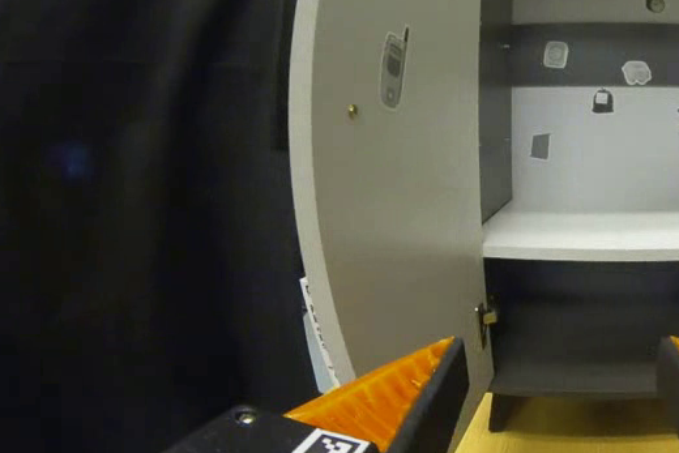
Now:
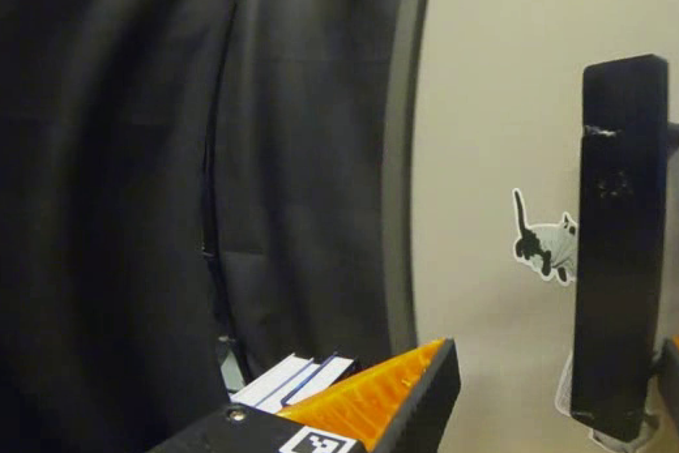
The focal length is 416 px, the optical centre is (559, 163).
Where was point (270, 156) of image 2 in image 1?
hidden
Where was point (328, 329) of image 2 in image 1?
hidden
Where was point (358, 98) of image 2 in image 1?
hidden
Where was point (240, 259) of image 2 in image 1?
hidden
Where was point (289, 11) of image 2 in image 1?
out of view
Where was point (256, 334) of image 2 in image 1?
hidden
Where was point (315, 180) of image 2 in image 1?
hidden
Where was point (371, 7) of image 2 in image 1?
out of view
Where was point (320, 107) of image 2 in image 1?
hidden
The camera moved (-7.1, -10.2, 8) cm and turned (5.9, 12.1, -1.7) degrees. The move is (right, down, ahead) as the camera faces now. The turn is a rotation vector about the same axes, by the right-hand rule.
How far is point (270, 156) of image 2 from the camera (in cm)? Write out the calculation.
Same point in image 1: hidden, so can't triangulate
Estimated depth ≈ 59.0 cm
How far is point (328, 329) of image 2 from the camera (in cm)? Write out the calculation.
Same point in image 1: hidden, so can't triangulate
Estimated depth ≈ 61.7 cm
